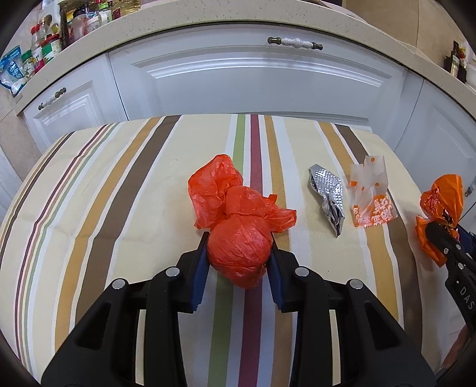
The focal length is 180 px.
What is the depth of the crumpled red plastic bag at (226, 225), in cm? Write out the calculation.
Real span ≈ 4.7 cm
Edges: (207, 250), (256, 190)
Apparent span = √((256 − 207)² + (250 − 190)²) = 77 px
Distance = focal length × real span ÷ apparent span = 180 × 4.7 ÷ 77 = 11.0 cm
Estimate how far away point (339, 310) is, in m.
0.061
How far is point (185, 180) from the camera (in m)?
0.184
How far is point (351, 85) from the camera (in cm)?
35.2
